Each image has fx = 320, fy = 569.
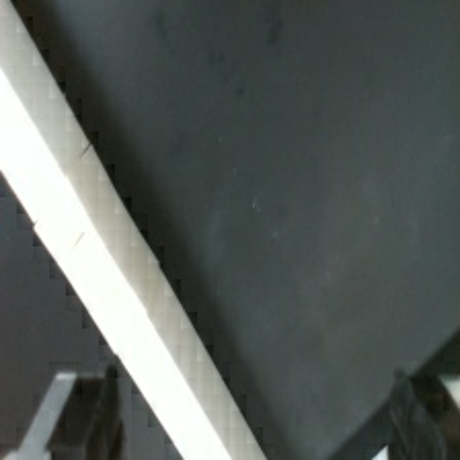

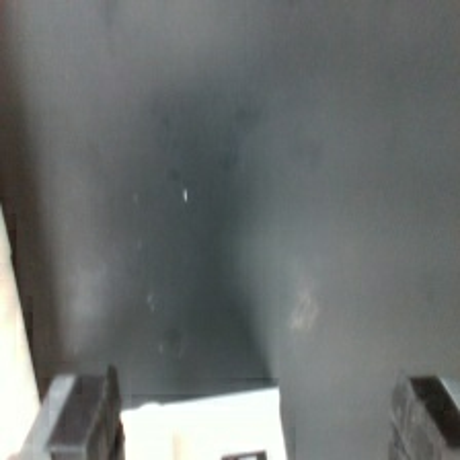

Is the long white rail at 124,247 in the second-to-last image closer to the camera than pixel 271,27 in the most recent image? no
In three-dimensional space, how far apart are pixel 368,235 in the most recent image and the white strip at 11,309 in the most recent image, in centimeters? 15.3
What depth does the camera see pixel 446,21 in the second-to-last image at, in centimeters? 15.8
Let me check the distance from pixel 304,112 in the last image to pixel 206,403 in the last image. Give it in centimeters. 8.8
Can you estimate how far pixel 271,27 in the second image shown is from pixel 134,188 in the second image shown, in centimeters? 6.5
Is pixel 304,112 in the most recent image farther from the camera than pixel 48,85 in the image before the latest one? no
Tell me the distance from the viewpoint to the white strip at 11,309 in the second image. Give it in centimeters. 13.5
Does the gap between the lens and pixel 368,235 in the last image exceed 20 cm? no
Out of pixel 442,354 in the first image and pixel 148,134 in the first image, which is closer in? pixel 148,134 in the first image
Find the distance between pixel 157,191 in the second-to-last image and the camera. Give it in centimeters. 17.4
